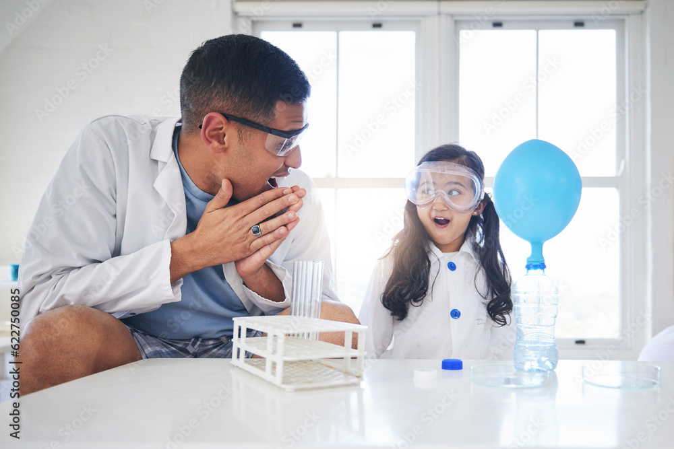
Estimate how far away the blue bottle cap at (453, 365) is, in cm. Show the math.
Opposite edges: (441, 364), (462, 364)
Actual size ≈ 3.8 cm
Apparent size = 462 − 441 = 21 px
Focal length ≈ 530 px
Distance from the camera = focal length × actual size ÷ apparent size = 530 × 3.8 ÷ 21 = 95.9 cm
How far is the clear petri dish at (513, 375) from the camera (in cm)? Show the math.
Opposite edges: (470, 373), (549, 378)
Actual size ≈ 12.3 cm
Apparent size = √((549 − 470)² + (378 − 373)²) = 79 px
Distance from the camera = focal length × actual size ÷ apparent size = 530 × 12.3 ÷ 79 = 82.5 cm
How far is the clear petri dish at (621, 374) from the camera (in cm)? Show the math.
Opposite edges: (582, 374), (660, 375)
Actual size ≈ 12.6 cm
Apparent size = √((660 − 582)² + (375 − 374)²) = 78 px
Distance from the camera = focal length × actual size ÷ apparent size = 530 × 12.6 ÷ 78 = 85.6 cm
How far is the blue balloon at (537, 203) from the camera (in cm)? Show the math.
Opposite edges: (541, 139), (541, 267)
Actual size ≈ 21.0 cm
Apparent size = 267 − 139 = 128 px
Distance from the camera = focal length × actual size ÷ apparent size = 530 × 21.0 ÷ 128 = 87.0 cm
